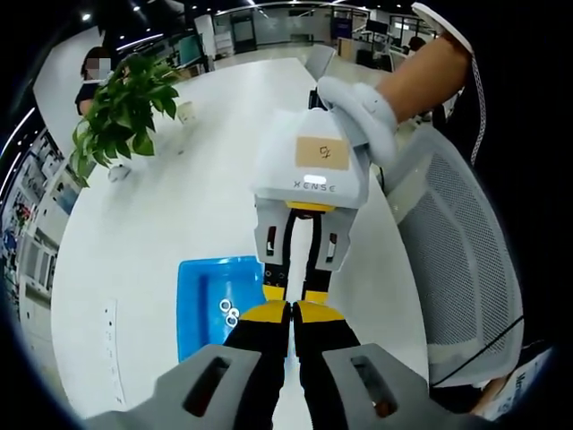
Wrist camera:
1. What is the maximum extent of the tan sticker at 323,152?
around 2.5 centimetres
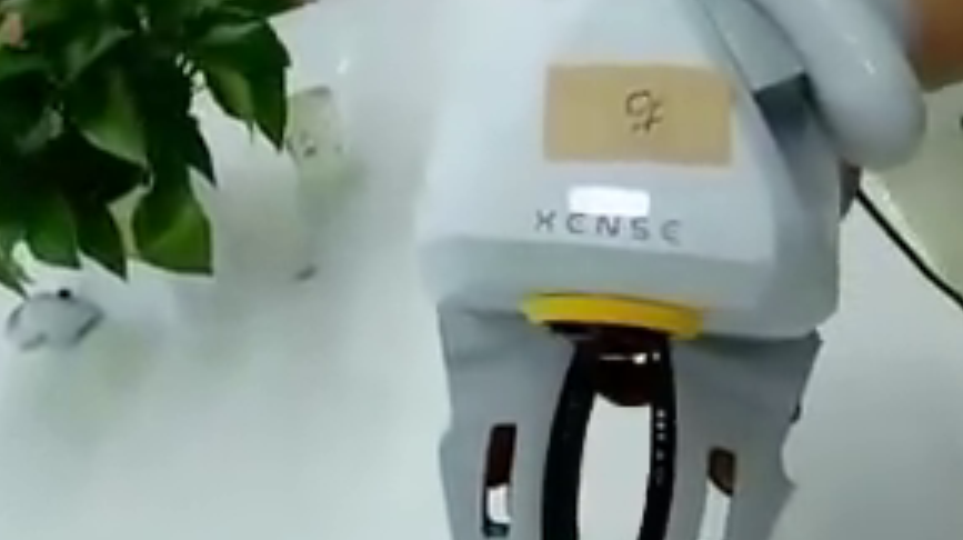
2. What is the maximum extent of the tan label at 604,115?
around 2.5 centimetres
